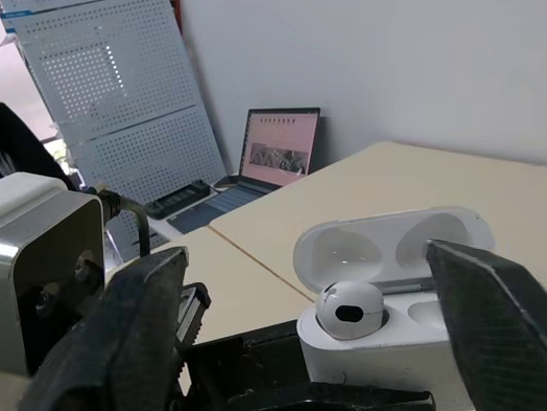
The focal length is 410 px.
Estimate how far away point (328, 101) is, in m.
0.906
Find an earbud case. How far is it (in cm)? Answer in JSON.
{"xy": [380, 251], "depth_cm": 11.7}
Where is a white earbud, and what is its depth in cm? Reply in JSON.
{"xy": [350, 306], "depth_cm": 10.3}
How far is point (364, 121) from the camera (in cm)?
86.7
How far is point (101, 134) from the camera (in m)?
1.162
